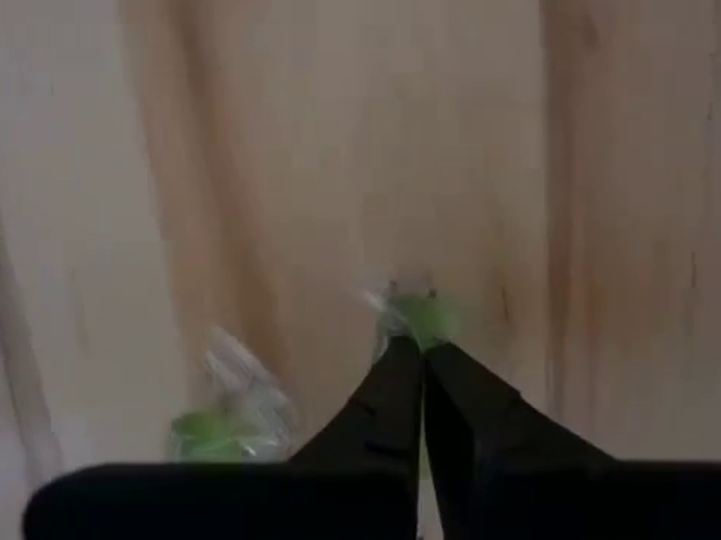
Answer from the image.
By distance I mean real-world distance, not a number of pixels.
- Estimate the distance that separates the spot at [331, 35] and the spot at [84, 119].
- 62 millimeters
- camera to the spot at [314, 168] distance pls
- 111 millimeters
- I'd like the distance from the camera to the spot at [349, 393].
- 123 millimeters
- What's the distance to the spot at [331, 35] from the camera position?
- 104 millimeters
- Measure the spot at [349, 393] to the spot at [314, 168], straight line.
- 56 millimeters
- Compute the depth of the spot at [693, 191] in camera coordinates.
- 102 millimeters
